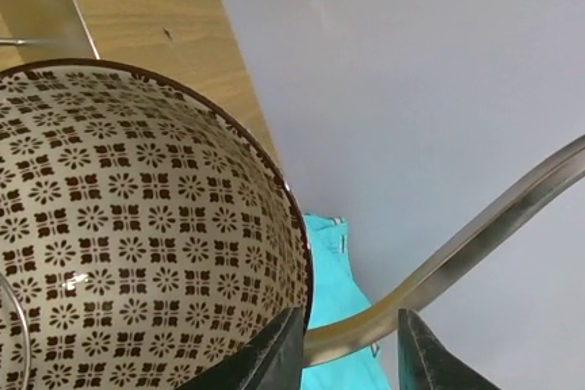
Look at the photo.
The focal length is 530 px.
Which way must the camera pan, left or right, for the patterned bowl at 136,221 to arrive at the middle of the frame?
left
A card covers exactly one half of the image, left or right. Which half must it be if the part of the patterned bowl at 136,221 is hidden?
left
